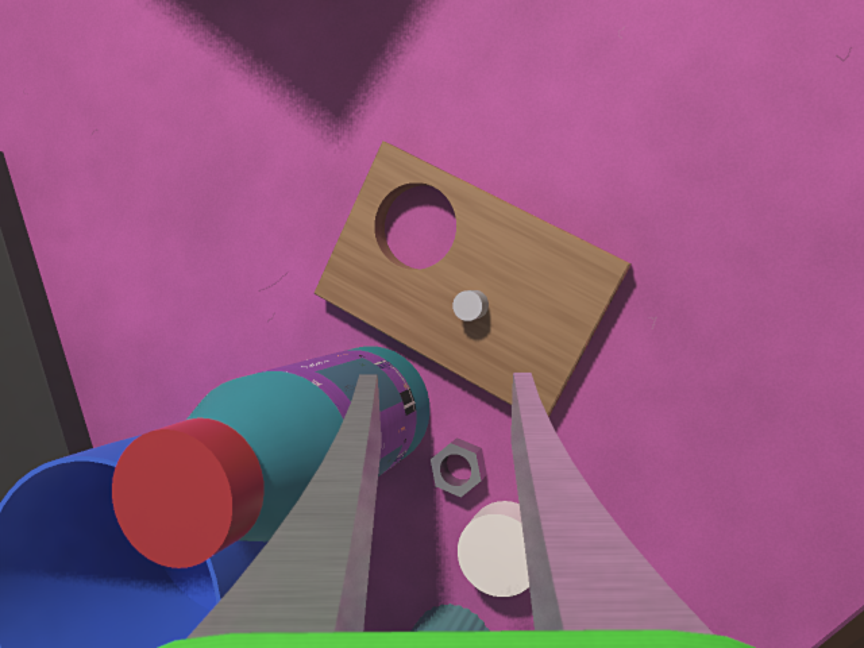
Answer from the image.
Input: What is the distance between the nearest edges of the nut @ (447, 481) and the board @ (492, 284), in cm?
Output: 2.0 cm.
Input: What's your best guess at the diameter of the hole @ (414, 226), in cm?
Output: 2.9 cm.
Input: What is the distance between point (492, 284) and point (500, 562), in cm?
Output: 8.9 cm.
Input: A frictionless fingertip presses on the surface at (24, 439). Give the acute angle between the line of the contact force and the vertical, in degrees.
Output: 0°.
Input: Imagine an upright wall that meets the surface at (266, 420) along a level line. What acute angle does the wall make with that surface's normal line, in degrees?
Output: 70°.
